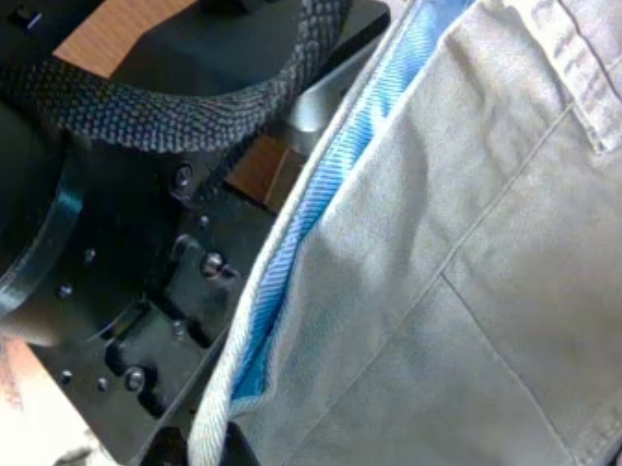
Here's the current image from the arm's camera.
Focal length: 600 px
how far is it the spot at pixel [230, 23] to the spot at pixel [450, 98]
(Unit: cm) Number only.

11

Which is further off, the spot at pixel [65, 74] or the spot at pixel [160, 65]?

spot at pixel [160, 65]

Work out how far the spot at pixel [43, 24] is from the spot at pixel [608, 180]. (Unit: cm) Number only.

21

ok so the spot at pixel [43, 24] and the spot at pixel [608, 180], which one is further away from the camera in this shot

spot at pixel [608, 180]

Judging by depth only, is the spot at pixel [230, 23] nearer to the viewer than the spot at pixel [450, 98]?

yes

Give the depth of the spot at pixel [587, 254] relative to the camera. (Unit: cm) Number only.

24

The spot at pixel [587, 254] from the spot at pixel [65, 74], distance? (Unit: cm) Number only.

20

